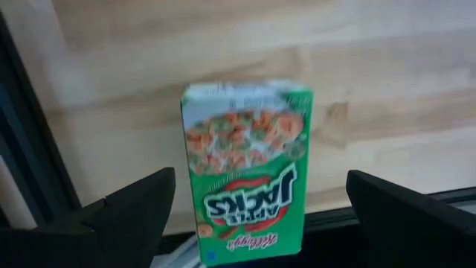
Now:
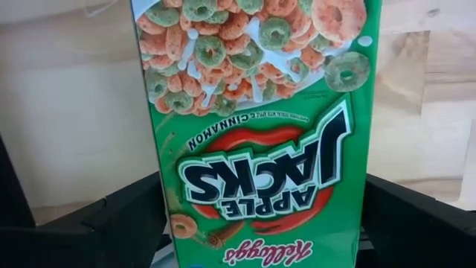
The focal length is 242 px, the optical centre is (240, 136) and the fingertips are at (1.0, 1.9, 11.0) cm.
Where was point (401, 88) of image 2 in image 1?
[332, 135]
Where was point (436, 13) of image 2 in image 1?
[350, 93]
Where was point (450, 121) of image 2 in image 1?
[362, 152]
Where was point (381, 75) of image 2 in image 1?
[320, 128]
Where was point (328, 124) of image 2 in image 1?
[285, 174]
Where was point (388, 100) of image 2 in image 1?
[325, 142]
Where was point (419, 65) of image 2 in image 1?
[342, 122]
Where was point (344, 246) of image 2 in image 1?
[295, 235]
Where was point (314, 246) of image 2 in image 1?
[278, 236]
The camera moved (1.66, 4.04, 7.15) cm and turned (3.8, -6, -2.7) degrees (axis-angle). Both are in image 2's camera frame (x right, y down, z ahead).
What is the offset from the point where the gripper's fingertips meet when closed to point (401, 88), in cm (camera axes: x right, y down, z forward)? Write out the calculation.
In image 1: (332, 135)
Lens distortion: small
Corrected for the turn = (332, 135) rotated by (-3.8, 6, 2.7) degrees = (362, 157)
Parallax in y = 157 - 88 = 69 px
Pixels from centre = 157 - 136 = 21 px
Depth = (focal length · move down - pixels from centre · move ahead) / parallax = (242 · 4.04 - 21 · 7.15) / 69 = (977.68 - 150.15) / 69 = 827.53 / 69 = 12.0 cm
Right of the camera = (x - centre x) · depth / focal length = (401 - 240) · 12.0 / 242 = 8.0 cm
Down from the camera = (y - centre y) · depth / focal length = (88 - 136) · 12.0 / 242 = -2.4 cm
From the fingertips = (right, down, depth) - fingertips = (8.0, -2.4, 12.0) - (1.0, 1.9, 11.0) = (7.0, -4.3, 1.0) cm
Is that point where the fingertips would close? no
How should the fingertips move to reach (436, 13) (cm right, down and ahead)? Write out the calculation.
In image 1: (350, 93)
Lens distortion: small
Corrected for the turn = (350, 93) rotated by (-3.8, 6, 2.7) degrees = (383, 114)
Parallax in y = 114 - 13 = 101 px
Pixels from centre = 114 - 136 = -22 px
Depth = (focal length · move down - pixels from centre · move ahead) / parallax = (242 · 4.04 - (-22) · 7.15) / 101 = (977.68 - (-157.3)) / 101 = 1134.98 / 101 = 11.2 cm
Right of the camera ≈ 9.2 cm
Down from the camera ≈ -5.7 cm
From the fingertips = (right, down, depth) - fingertips = (9.2, -5.7, 11.2) - (1.0, 1.9, 11.0) = (8.2, -7.6, 0.2) cm
Is that point where the fingertips would close? no
